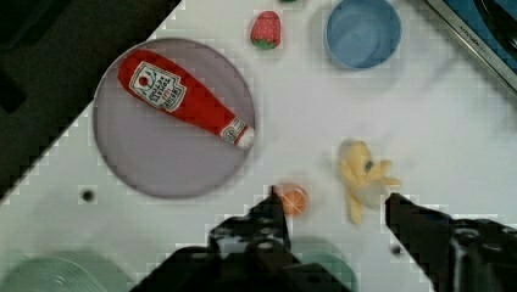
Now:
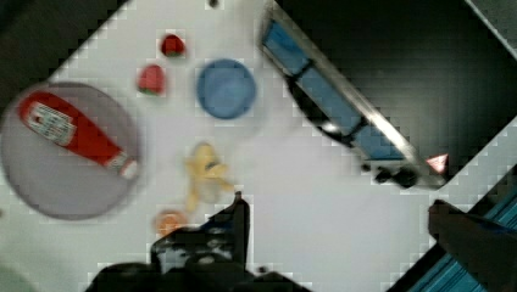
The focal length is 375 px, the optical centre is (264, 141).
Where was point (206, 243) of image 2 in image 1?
on the gripper
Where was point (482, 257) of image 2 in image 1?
on the gripper
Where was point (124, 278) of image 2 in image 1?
on the gripper
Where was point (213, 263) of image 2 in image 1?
on the gripper
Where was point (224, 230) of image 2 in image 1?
on the gripper
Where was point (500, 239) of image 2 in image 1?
on the gripper
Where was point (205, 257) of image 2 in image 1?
on the gripper
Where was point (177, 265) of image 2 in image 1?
on the gripper
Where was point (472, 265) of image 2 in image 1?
on the gripper
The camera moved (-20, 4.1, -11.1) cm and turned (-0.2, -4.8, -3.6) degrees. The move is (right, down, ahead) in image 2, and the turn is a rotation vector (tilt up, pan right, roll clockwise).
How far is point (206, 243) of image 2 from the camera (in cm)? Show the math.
Match in image 1: it moves with the camera, so can't triangulate
Estimated depth ≈ 11.0 cm
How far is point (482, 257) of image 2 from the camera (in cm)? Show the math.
Match in image 1: it moves with the camera, so can't triangulate
Estimated depth ≈ 12.9 cm
